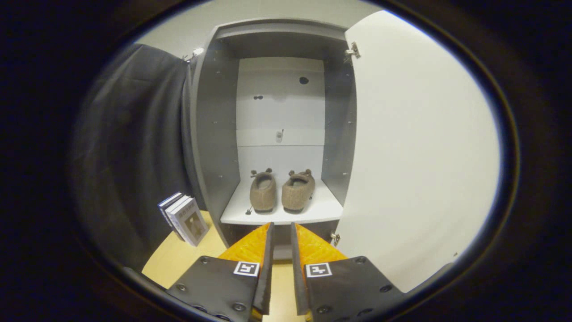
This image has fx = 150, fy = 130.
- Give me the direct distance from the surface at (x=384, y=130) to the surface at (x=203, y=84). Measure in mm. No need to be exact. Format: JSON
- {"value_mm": 378}
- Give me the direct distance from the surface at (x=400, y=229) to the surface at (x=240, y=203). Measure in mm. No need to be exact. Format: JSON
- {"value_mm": 411}
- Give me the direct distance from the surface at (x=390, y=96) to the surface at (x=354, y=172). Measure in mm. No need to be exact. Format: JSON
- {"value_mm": 205}
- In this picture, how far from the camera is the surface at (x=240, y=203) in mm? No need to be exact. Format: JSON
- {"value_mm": 414}
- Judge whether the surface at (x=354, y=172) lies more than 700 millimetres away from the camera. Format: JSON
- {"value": false}
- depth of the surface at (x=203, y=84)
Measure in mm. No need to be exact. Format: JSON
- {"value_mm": 230}
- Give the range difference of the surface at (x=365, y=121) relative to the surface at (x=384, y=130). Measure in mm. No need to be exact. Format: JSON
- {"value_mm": 49}
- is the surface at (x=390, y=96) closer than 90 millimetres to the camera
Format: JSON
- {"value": false}
